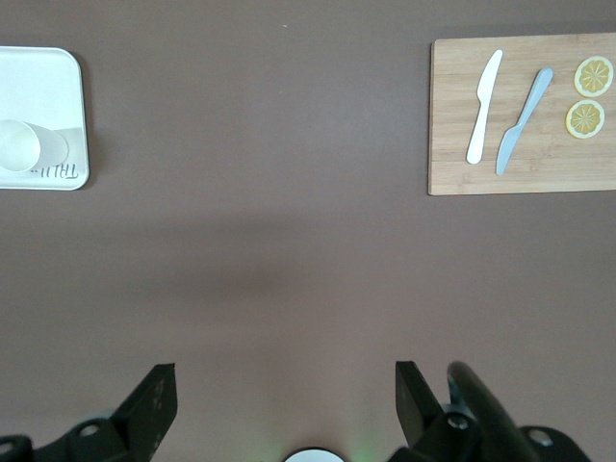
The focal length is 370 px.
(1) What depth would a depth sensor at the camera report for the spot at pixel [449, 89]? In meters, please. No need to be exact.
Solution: Roughly 0.58 m.
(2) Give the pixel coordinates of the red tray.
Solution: Not visible.
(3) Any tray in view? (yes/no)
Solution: Yes.
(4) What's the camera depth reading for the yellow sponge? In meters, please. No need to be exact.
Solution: Not found.
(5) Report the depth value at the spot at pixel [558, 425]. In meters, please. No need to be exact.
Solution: Roughly 0.70 m.
